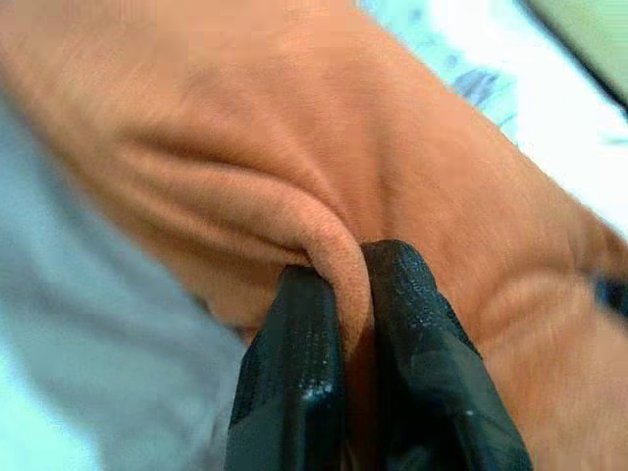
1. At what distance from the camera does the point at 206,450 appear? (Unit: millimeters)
198 mm.
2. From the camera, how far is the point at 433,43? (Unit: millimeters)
503 mm.
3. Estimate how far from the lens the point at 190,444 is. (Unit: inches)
7.7 in.
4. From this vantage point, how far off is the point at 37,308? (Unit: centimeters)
20.1 cm.
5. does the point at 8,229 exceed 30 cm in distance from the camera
No.
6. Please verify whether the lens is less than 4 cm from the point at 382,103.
No.
